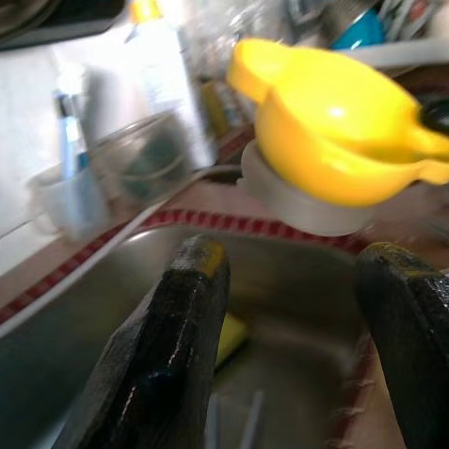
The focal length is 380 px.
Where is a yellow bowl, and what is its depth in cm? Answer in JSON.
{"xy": [336, 127], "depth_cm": 28.7}
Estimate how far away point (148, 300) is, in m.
0.071
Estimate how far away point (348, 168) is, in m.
0.206
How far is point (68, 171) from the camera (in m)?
0.427
